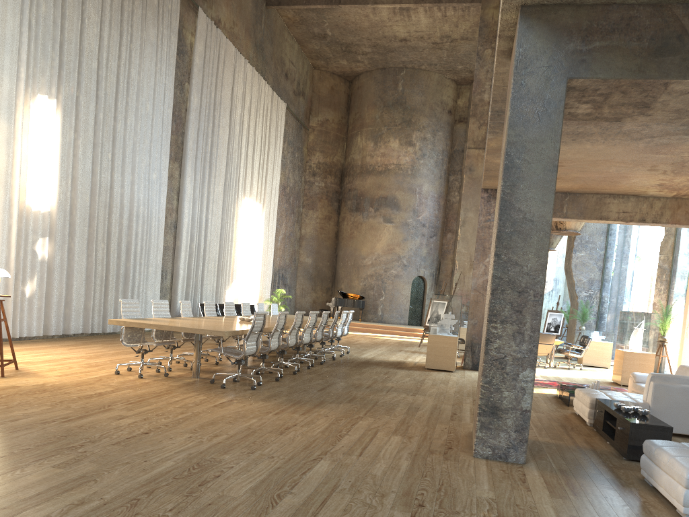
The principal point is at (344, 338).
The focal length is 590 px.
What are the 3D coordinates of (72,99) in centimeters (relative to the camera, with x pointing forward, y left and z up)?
(1133, 521, 457)

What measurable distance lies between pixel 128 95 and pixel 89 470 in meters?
11.5

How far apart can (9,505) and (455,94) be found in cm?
2762

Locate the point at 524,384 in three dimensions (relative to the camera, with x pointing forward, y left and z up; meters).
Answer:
(5.08, -1.55, -0.39)

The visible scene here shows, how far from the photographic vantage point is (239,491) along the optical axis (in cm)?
378

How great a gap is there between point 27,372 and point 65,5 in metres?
7.49

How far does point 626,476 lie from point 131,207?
12.0 meters

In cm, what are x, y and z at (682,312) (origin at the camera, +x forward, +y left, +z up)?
(2333, -1334, 104)

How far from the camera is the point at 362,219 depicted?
26.8 metres

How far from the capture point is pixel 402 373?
11.0 m

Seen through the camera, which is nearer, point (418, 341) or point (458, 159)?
point (418, 341)

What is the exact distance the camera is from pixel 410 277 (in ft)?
87.3

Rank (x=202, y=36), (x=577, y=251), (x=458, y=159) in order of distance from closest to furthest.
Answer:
(x=202, y=36) < (x=577, y=251) < (x=458, y=159)

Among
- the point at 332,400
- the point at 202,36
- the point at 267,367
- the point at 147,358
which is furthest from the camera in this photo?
the point at 202,36

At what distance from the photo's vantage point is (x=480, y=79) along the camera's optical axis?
1913 cm

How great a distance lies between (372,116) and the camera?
26457 mm

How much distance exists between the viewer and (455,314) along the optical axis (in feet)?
168

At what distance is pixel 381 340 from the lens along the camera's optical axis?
65.6 ft

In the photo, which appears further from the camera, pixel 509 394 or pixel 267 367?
pixel 267 367

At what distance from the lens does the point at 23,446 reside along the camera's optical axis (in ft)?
14.2

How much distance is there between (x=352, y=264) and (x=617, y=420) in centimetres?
2170

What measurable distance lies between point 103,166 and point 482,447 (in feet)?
34.9

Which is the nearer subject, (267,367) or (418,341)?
(267,367)
